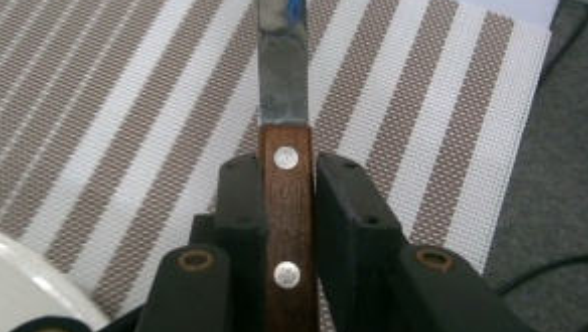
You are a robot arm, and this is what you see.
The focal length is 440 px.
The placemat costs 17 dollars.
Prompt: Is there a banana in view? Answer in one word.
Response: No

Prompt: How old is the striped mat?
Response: I can't tell the mat's age from the photo.

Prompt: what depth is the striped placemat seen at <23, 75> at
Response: From where the picture was taken, the striped placemat seen at <23, 75> is about 167 mm away.

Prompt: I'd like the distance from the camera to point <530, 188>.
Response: Along the camera's viewing axis, point <530, 188> is 858 mm out.

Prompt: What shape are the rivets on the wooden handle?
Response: Round, like small discs

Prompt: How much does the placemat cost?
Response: The placemat costs 17 dollars.

